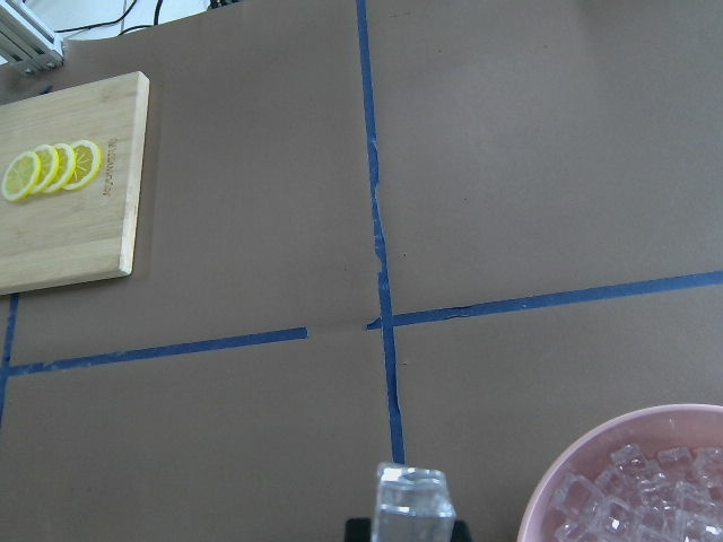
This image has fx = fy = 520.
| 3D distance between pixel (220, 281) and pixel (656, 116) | 41.7cm |
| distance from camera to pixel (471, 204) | 46.4cm |
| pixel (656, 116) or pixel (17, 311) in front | Pixel (656, 116) |
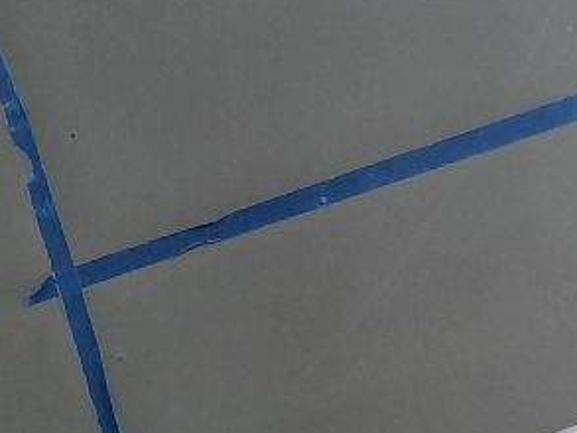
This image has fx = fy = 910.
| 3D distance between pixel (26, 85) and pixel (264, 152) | 10.8cm |
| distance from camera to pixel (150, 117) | 38.1cm |
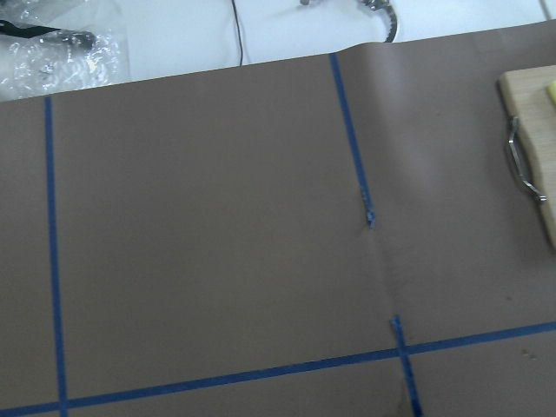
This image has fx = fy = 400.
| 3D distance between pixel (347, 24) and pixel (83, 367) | 64.0cm |
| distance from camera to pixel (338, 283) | 49.1cm |
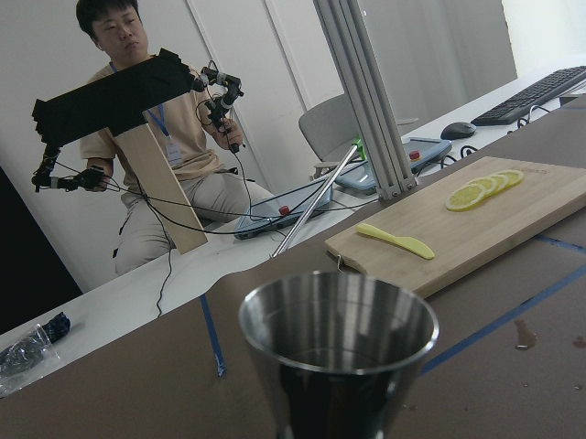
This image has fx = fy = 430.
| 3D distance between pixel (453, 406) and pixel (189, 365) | 33.5cm |
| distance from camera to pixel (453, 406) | 34.3cm |
